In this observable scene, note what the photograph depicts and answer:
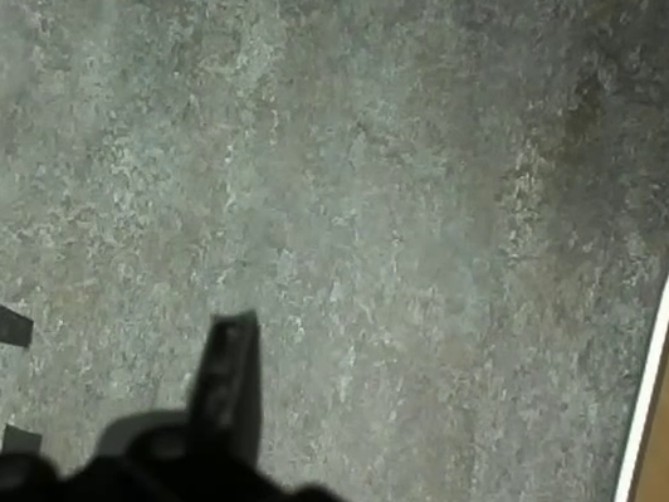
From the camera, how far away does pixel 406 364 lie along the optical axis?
111.7 cm

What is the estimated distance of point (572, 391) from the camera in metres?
1.105

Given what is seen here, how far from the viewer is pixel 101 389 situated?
3.813ft

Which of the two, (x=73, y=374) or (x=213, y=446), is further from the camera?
(x=73, y=374)

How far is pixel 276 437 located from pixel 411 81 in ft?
1.537

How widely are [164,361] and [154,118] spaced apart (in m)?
0.300

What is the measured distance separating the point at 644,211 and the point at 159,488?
101.6cm

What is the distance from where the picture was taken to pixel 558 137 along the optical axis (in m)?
1.040

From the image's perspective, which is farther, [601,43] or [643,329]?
[643,329]

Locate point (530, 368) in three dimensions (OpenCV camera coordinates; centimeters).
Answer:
(23.3, 13.9, 110.4)

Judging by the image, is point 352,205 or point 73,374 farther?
point 73,374

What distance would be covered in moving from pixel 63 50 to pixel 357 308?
46.0cm

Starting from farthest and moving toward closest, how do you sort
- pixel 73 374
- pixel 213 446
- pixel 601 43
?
pixel 73 374 > pixel 601 43 > pixel 213 446

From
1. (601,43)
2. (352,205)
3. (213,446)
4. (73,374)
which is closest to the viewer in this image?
(213,446)

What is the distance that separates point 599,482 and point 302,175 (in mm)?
516

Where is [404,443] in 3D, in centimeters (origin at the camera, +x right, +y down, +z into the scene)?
(8.6, 23.7, 114.2)

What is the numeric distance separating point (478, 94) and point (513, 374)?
1.097 feet

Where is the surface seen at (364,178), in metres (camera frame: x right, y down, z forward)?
(0.034, -0.085, 1.071)

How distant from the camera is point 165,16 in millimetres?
1050

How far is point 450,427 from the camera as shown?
1131 millimetres

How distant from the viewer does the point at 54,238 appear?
1.122 meters

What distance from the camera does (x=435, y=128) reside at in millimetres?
1050

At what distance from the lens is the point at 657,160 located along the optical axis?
3.401 feet
